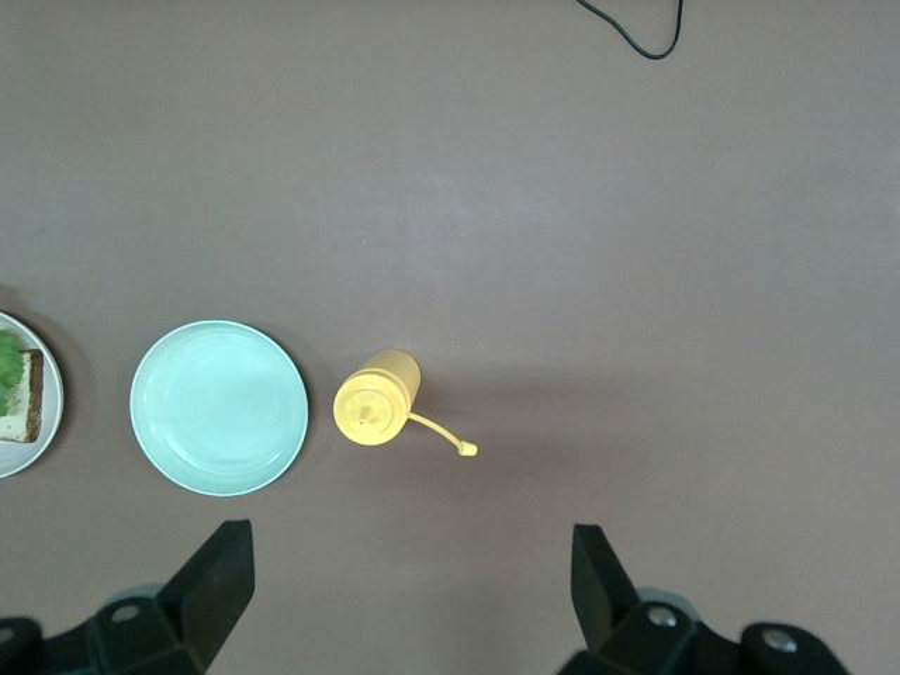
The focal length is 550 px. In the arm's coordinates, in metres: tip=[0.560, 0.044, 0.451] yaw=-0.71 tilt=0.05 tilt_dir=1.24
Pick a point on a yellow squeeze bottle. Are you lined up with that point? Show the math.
Yellow squeeze bottle: pixel (373, 404)
Spot straight below the gripper: (447, 364)
Gap right in the picture ≈ -0.058 m
Gap up in the picture ≈ -0.013 m
Picture right, in the arm's axes = (cos(yaw), sin(yaw)) = (cos(-0.71), sin(-0.71)) = (0.758, -0.652)
Picture up, in the arm's axes = (-sin(yaw), cos(yaw)) = (0.652, 0.758)
Move = gap right × picture right + gap up × picture up = -0.058 × (0.758, -0.652) + (-0.013) × (0.652, 0.758) = (-0.052, 0.028) m
Goal = tip + move = (0.560, 0.044) + (-0.052, 0.028) = (0.508, 0.072) m
Length of the move = √((-0.052)² + 0.028²) = 0.059 m
Lined up (within 0.02 m)? 0.059 ≥ 0.02, so no
